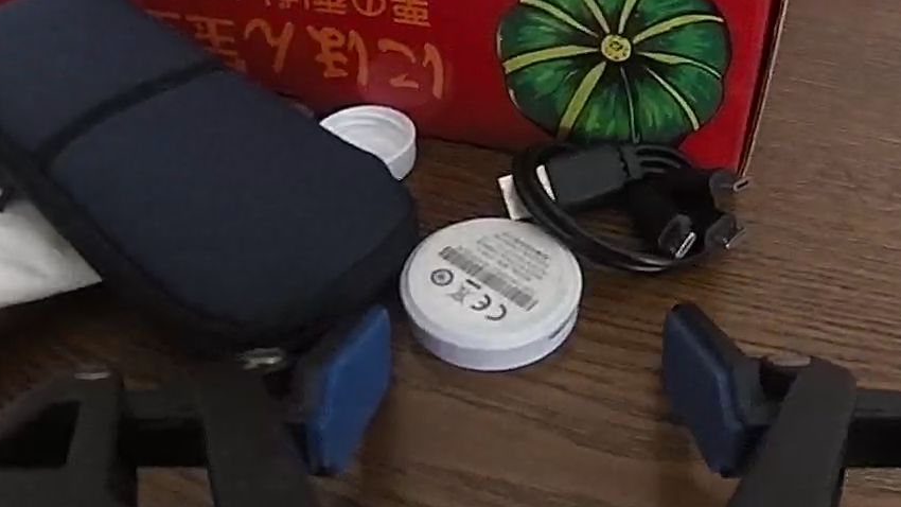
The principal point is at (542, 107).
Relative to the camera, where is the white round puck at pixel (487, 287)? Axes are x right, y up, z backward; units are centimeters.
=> (-0.9, -3.3, -17.0)
